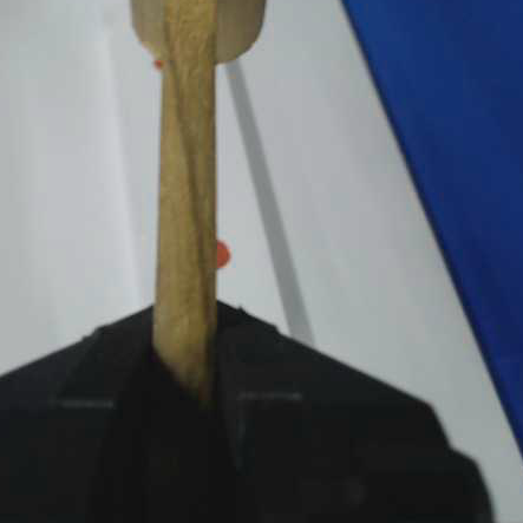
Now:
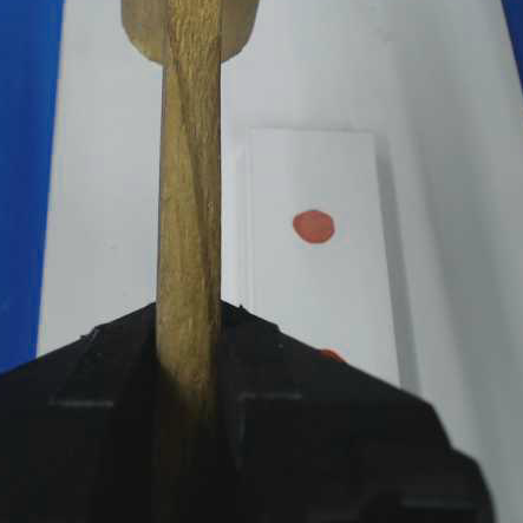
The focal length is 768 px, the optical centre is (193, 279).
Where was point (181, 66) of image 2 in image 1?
moved
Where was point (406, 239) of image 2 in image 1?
[250, 74]
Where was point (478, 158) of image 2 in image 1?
[301, 17]
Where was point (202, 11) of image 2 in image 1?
moved
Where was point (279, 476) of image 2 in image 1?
on the gripper
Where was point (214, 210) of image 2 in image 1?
moved
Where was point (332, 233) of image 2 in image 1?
hidden
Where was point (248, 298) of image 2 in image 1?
[128, 117]
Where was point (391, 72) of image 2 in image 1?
out of view
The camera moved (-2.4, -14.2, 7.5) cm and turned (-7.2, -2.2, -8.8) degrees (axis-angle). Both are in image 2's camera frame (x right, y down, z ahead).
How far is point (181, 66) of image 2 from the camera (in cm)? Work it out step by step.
Match in image 1: it moved, so can't triangulate
Depth by eye: about 12.6 cm
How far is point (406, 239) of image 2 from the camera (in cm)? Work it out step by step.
Match in image 1: (250, 74)
Lens distortion: small
Corrected for the turn = (250, 74) rotated by (7.2, 2.2, 8.8) degrees = (323, -20)
Shift in y = -20 - 239 = -259 px
Pixels from centre = -20 - 279 = -299 px
Depth = (focal length * move down - pixels from centre * move ahead) / shift = (768 * (-14.2) - (-299) * 7.5) / (-259) = (-10905.6 - (-2242.5)) / (-259) = -8663.1 / (-259) = 33.4 cm
